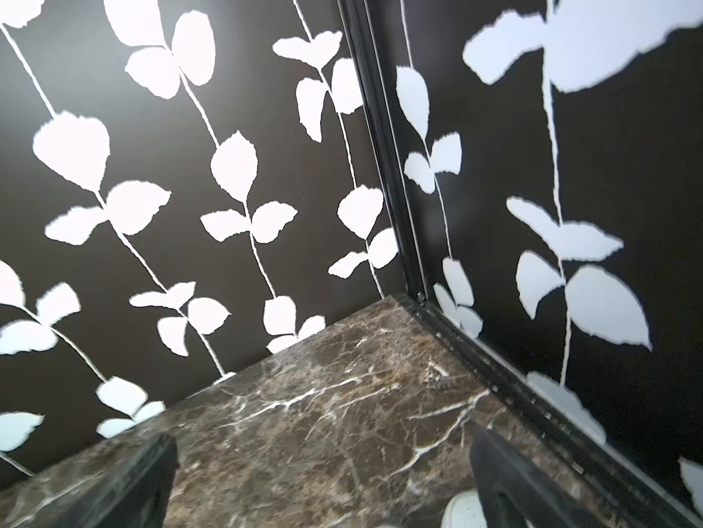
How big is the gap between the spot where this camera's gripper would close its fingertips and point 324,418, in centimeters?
38.8

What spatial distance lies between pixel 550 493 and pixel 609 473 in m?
0.388

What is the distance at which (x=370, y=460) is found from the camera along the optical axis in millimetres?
376

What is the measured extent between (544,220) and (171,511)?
57.8 centimetres

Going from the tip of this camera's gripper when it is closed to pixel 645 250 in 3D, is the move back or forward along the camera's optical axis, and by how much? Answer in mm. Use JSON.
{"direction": "forward", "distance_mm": 165}

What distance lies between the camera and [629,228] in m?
0.263

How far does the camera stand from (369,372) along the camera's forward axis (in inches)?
19.46

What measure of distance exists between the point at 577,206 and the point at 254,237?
44.8 cm

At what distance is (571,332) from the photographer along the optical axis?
0.367 meters

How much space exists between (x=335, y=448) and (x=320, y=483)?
44 mm

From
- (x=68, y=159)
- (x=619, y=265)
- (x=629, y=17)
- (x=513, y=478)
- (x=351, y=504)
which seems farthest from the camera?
(x=68, y=159)

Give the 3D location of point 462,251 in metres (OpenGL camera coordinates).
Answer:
(0.174, 0.018, -0.501)

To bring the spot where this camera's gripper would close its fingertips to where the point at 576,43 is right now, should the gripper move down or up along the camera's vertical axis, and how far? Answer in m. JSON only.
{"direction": "up", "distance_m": 0.204}

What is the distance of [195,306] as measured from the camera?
0.530 metres

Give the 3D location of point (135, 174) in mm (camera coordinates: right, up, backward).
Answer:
(-333, 129, -423)

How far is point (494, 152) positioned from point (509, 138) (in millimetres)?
26

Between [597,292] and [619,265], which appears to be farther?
[597,292]

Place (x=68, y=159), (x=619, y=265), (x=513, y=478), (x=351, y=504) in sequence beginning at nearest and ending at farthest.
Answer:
(x=513, y=478) < (x=619, y=265) < (x=351, y=504) < (x=68, y=159)

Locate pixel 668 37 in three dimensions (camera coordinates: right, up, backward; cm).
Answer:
(18.3, 12.3, -19.9)

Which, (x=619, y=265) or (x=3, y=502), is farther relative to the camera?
(x=3, y=502)

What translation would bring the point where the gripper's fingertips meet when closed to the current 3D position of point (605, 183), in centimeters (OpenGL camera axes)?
(21.2, 11.3, -17.1)

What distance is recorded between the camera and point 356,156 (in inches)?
21.59

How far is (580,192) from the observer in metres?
0.287

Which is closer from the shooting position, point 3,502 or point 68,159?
point 68,159

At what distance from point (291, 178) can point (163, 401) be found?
19.61 inches

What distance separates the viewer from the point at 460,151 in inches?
15.88

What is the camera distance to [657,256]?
25.2 centimetres
